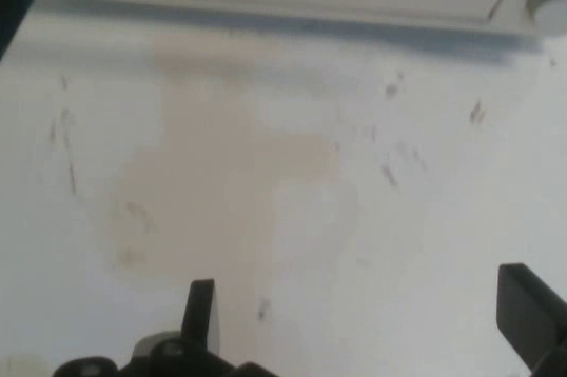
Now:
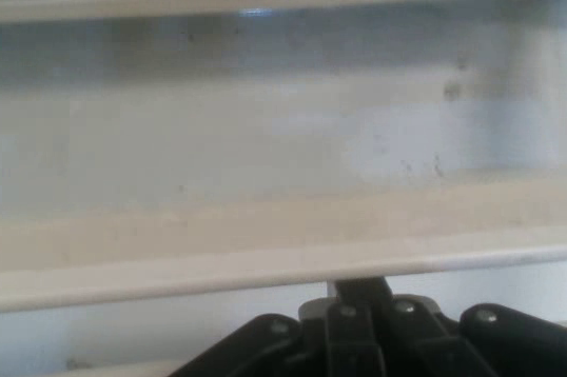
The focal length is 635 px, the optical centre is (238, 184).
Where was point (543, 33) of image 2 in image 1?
[462, 62]
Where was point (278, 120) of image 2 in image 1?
[280, 88]
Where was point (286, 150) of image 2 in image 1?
[281, 106]
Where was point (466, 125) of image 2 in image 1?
[399, 109]
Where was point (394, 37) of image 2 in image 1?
[364, 50]
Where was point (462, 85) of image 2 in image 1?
[401, 85]
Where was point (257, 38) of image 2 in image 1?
[276, 38]
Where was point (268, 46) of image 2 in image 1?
[281, 44]
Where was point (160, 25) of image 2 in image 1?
[215, 21]
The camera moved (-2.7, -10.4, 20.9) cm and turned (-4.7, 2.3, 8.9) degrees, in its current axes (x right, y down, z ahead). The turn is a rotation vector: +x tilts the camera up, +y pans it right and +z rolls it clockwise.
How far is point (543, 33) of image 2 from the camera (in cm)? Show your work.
In image 1: (462, 62)
Lens distortion: small
Corrected for the turn = (462, 62) rotated by (4.7, -2.3, -8.9) degrees = (413, -23)
Disparity in x = 413 − 543 = -130 px
Pixels from centre = 413 − 238 = 175 px
Depth = (focal length × move right − pixels from centre × move ahead) / disparity = (635 × (-2.7) − 175 × 20.9) / (-130) = (-1714.5 − 3657.5) / (-130) = -5372 / (-130) = 41.3 cm
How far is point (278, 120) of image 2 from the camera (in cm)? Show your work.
In image 1: (280, 88)
Lens distortion: small
Corrected for the turn = (280, 88) rotated by (4.7, -2.3, -8.9) degrees = (235, 31)
Disparity in y = 31 − 120 = -89 px
Pixels from centre = 31 − 184 = -153 px
Depth = (focal length × move down − pixels from centre × move ahead) / disparity = (635 × (-10.4) − (-153) × 20.9) / (-89) = (-6604 − (-3197.7)) / (-89) = -3406.3 / (-89) = 38.3 cm
